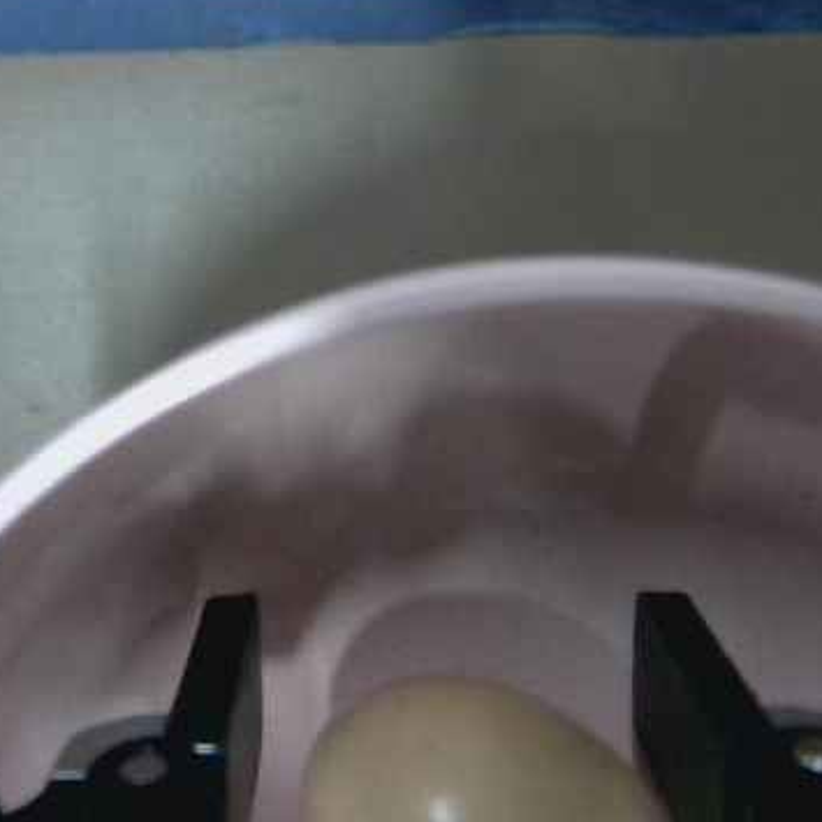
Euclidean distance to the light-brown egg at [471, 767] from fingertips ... 1.7 cm
